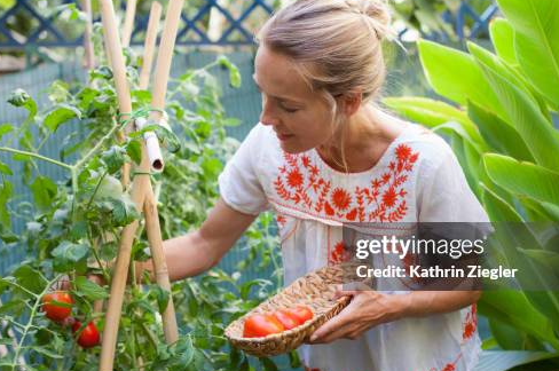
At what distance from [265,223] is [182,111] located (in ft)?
1.35

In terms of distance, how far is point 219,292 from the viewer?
2121 mm

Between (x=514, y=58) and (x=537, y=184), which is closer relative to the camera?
(x=537, y=184)

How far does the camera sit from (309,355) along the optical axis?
1893mm

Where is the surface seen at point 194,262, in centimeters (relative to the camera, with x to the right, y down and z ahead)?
(-17, 15, 190)

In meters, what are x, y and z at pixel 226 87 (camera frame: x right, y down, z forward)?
(-0.18, -0.33, 3.22)

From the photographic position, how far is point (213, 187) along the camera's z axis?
243cm

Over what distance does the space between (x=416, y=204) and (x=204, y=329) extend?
1.52 feet

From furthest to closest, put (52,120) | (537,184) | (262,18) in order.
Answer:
(262,18), (537,184), (52,120)

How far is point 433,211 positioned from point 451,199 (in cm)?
4

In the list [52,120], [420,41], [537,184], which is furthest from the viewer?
[420,41]

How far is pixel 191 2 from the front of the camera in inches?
162

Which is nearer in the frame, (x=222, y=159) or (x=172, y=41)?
(x=172, y=41)

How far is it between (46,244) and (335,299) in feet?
1.92

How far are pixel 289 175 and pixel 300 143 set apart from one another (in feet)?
0.66

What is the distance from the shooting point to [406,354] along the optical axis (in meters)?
1.79

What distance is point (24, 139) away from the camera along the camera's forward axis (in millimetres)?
1827

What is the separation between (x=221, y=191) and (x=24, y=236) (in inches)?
18.3

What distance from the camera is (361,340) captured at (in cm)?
185

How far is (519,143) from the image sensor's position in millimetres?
2160

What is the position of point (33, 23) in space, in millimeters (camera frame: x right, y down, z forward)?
(-1196, -789, 4628)

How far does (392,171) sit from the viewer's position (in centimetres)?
177
